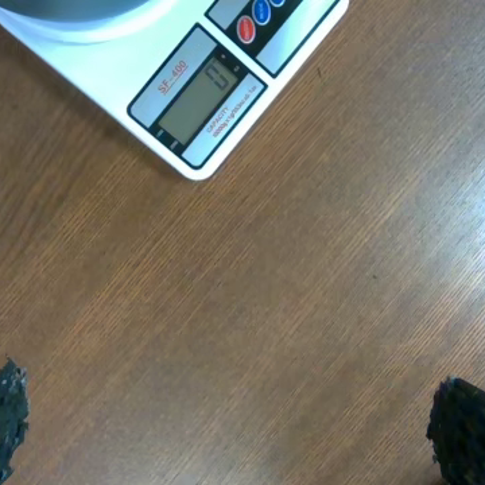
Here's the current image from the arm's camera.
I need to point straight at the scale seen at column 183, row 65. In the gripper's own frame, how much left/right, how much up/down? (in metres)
left by 0.031, up by 0.053
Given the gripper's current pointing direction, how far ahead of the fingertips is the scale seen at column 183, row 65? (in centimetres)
20.6
